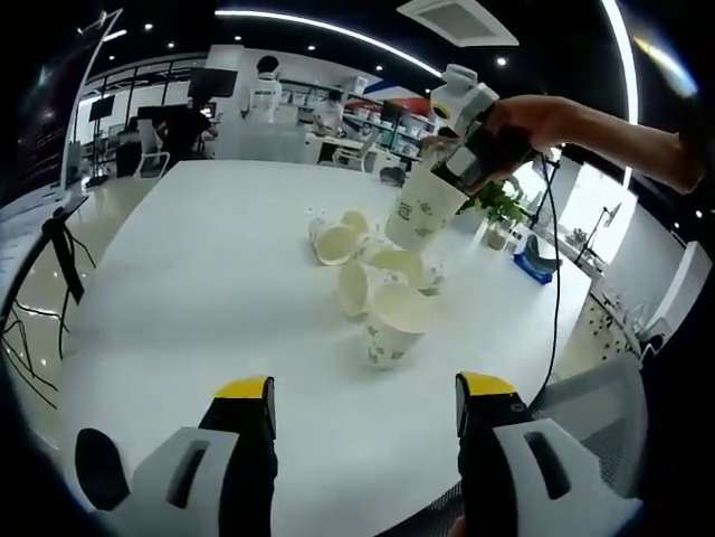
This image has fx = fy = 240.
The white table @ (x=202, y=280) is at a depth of 29.0cm.
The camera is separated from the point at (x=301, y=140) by 102.4cm.
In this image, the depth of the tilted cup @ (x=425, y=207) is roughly 23.2cm.
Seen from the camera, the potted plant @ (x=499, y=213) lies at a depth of 75.8cm.
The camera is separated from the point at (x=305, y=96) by 392.5cm.
